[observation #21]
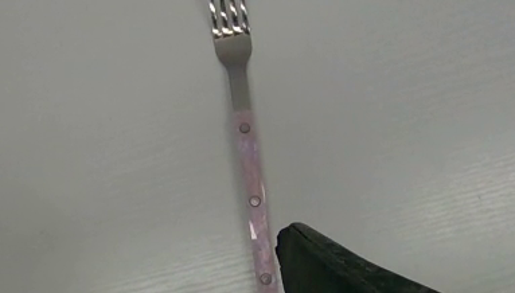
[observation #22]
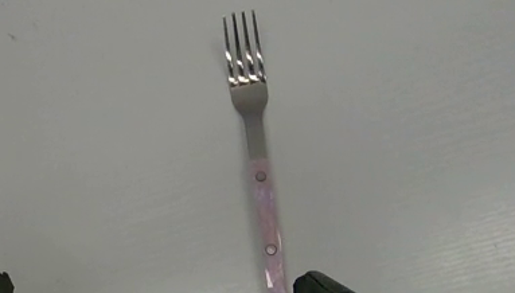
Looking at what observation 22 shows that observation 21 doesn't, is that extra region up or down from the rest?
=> up
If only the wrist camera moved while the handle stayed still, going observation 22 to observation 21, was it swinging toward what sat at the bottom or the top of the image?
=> the bottom
